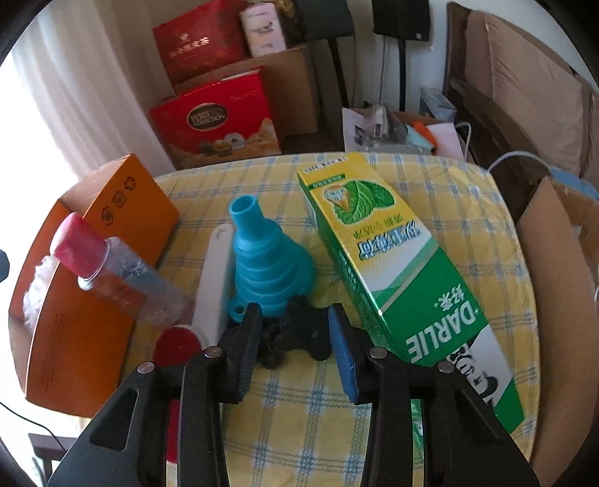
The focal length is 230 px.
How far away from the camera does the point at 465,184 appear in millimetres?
190

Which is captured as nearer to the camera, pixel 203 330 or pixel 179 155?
pixel 203 330

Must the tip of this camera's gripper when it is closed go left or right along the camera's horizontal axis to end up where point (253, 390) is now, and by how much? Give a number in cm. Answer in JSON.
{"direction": "left", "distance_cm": 2.8}

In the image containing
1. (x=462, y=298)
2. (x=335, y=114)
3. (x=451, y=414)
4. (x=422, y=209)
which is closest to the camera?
(x=451, y=414)

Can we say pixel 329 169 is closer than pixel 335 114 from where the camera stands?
Yes

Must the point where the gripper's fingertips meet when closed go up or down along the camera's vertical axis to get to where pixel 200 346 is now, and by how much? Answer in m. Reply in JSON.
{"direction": "down", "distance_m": 0.026}

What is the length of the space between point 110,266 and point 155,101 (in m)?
0.639

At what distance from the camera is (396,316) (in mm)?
103

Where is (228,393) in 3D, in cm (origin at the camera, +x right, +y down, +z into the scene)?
(-2.0, 4.6, 6.0)

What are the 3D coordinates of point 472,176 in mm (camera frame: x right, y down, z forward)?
(204, -82, 194)

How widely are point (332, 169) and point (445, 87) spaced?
905 mm

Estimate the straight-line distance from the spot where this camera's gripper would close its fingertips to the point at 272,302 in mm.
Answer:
21

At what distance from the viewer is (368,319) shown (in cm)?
12.6

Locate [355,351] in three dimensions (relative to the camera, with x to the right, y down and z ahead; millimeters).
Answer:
(23, 38, 77)

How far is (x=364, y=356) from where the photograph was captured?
7.5cm

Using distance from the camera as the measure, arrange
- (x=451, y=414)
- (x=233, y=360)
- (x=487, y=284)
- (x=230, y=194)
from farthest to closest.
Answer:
(x=230, y=194), (x=487, y=284), (x=233, y=360), (x=451, y=414)

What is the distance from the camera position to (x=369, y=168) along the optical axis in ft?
0.538

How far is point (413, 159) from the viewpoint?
8.76 inches

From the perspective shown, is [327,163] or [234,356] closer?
[234,356]

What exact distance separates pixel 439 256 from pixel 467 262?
6.5 centimetres

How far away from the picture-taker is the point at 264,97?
0.443 m

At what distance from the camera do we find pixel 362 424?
0.107 m

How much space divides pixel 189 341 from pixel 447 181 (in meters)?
0.274

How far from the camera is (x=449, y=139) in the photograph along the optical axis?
480 millimetres

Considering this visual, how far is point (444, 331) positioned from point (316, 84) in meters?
0.893

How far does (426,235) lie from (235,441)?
18.3 centimetres

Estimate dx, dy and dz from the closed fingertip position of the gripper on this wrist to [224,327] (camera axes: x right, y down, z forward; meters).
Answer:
(-0.048, 0.017, 0.017)
